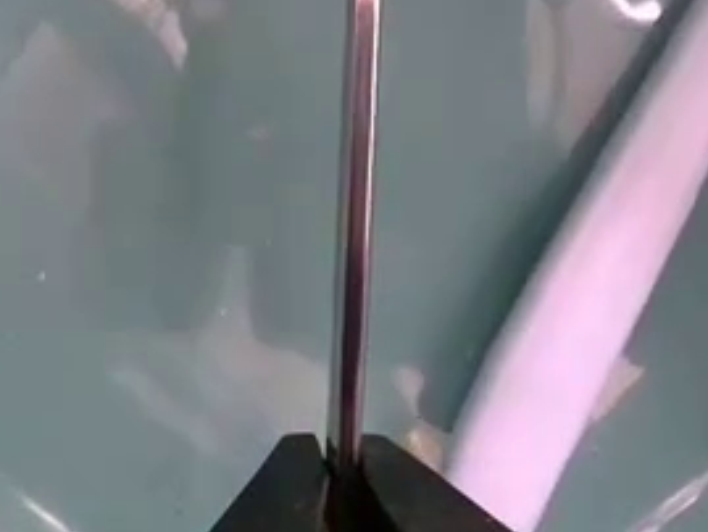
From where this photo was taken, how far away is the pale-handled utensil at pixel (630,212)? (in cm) 11.4 cm
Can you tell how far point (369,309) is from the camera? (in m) 0.127 m
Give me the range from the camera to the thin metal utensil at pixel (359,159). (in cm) 11.9 cm
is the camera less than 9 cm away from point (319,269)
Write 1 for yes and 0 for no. 0
